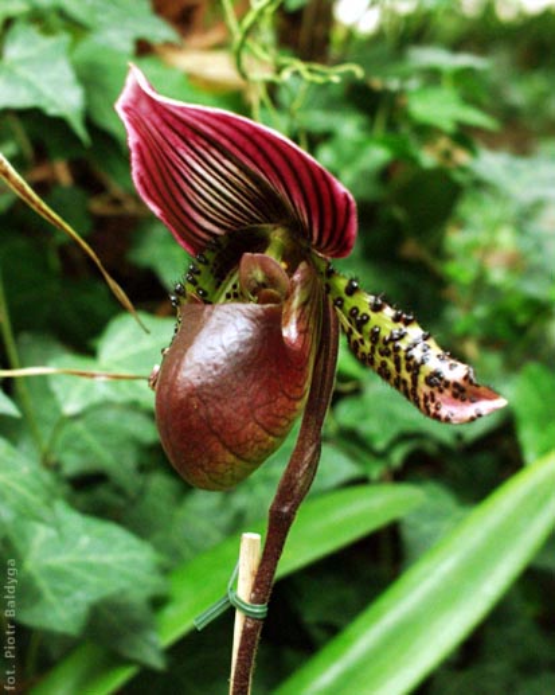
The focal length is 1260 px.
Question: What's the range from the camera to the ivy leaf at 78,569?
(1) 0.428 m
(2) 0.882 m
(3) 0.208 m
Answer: 1

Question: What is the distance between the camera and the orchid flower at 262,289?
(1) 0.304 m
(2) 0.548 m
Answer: 1

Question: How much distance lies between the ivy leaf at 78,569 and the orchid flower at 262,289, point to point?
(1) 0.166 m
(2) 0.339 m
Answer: 1

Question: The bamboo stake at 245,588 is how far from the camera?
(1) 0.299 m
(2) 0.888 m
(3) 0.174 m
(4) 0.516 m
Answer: 1

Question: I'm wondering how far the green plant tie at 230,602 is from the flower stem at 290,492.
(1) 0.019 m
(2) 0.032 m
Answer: 2

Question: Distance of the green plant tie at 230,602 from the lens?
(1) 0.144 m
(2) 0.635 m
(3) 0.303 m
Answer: 3

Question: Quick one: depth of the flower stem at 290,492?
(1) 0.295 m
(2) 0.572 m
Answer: 1

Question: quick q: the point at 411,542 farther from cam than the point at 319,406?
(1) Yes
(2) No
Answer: 1

